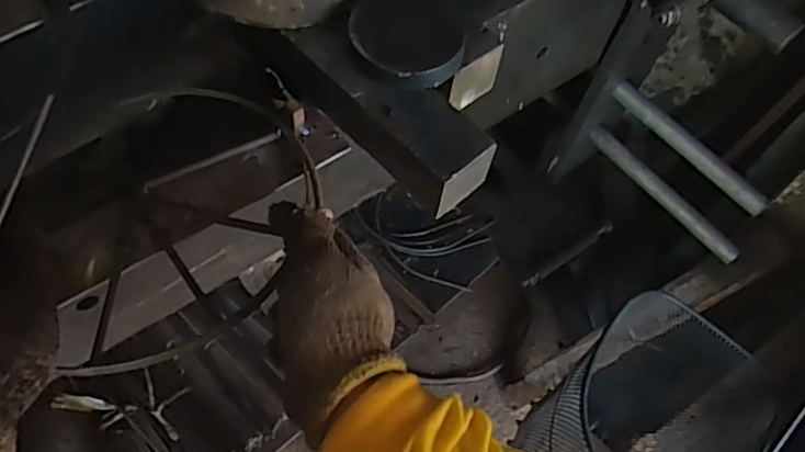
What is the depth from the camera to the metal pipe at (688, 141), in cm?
79.1
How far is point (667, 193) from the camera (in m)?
0.856
